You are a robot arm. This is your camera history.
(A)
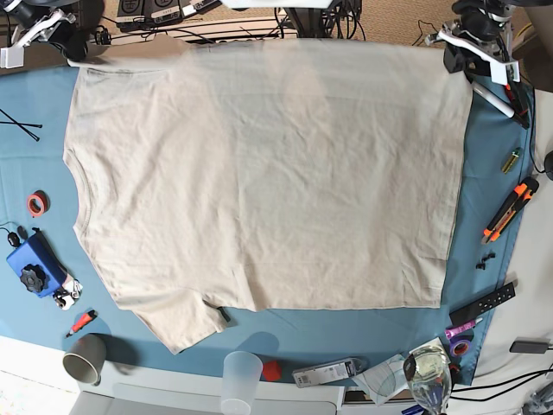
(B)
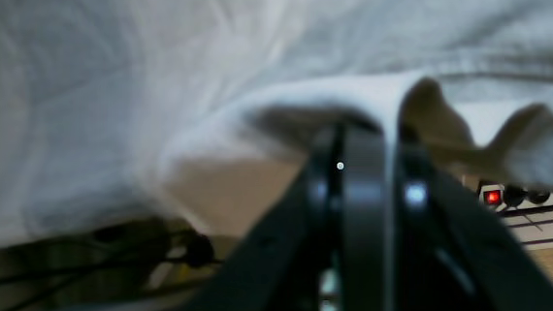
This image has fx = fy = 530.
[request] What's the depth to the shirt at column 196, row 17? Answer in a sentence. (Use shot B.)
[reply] The shirt at column 196, row 17 appears at a camera distance of 283 millimeters.
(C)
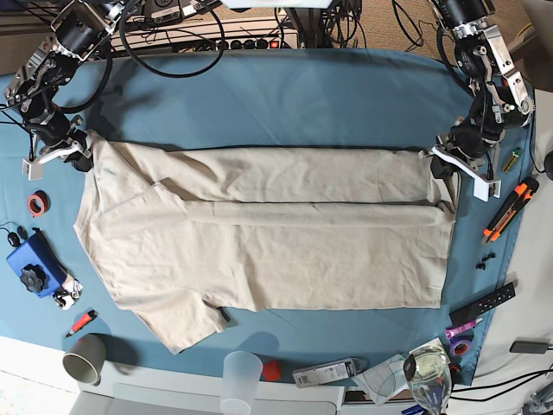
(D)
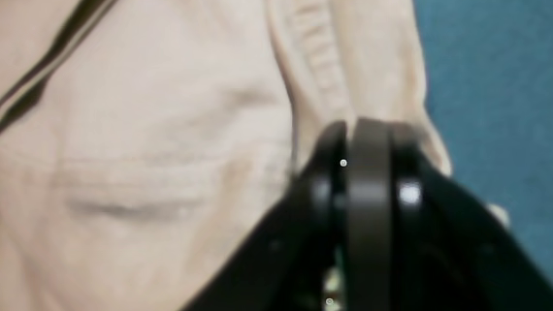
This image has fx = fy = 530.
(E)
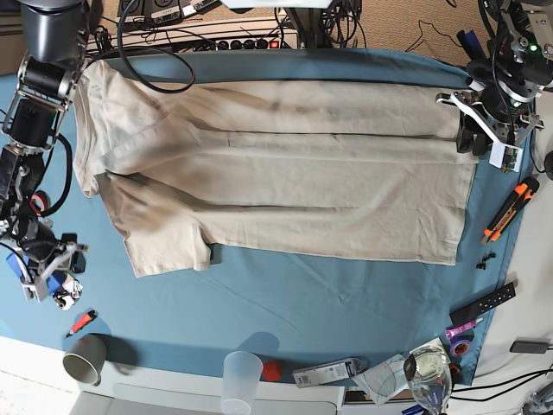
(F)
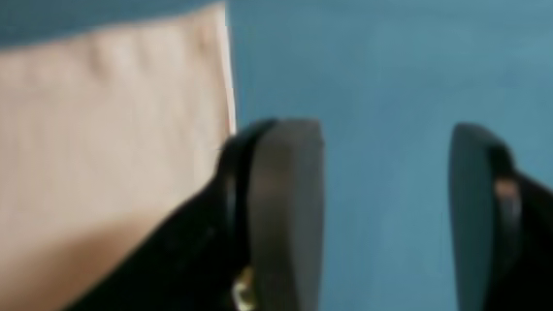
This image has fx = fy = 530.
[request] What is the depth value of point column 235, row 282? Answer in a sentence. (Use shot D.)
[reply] From where the picture was taken, point column 235, row 282 is about 76 millimeters away.
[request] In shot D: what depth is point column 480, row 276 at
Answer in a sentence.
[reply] Point column 480, row 276 sits 71 millimeters from the camera.
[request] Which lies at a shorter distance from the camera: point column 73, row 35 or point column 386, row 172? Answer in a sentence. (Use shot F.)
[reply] Of point column 73, row 35 and point column 386, row 172, nearest the camera position is point column 386, row 172.
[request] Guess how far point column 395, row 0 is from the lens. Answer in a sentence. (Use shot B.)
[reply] Looking through the camera, point column 395, row 0 is about 186 millimeters away.
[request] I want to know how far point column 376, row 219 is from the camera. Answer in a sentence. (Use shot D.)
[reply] Along the camera's viewing axis, point column 376, row 219 is 90 millimeters out.
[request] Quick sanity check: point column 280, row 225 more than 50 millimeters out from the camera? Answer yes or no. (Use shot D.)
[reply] yes
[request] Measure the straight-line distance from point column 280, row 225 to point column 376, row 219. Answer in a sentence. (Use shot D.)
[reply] Measured in 3D, the distance from point column 280, row 225 to point column 376, row 219 is 17 millimeters.
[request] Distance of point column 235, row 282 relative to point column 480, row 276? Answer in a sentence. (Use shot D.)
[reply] distance from point column 480, row 276 to point column 235, row 282 is roughly 35 millimeters
